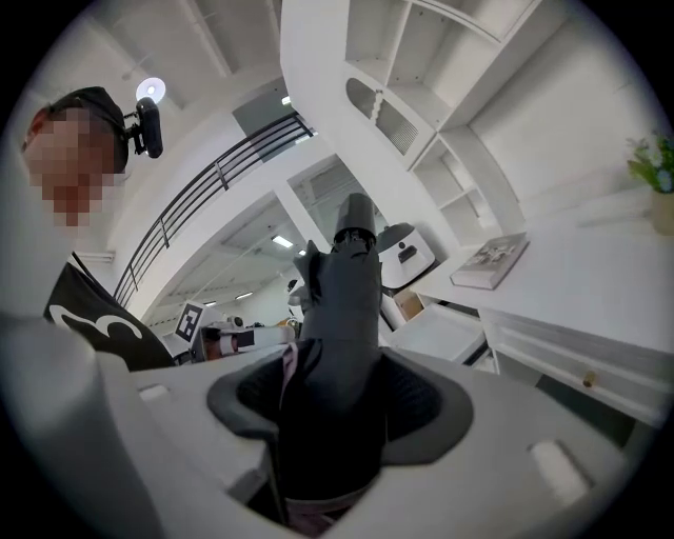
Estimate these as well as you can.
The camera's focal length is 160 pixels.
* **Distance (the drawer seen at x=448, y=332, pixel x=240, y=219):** 258.2 centimeters
